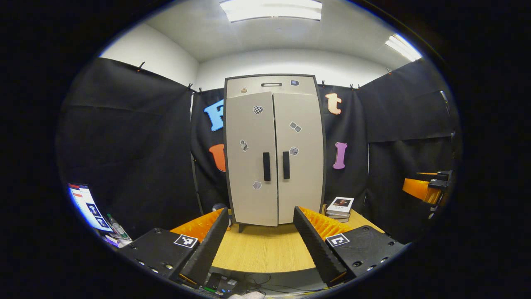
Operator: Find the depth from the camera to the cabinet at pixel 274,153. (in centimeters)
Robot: around 54.2 centimeters
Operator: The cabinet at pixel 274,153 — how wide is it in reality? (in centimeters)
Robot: around 47.3 centimeters
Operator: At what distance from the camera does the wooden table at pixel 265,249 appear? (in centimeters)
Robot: around 50.8 centimeters
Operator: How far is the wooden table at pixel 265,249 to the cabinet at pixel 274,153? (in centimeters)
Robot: around 57.0 centimeters
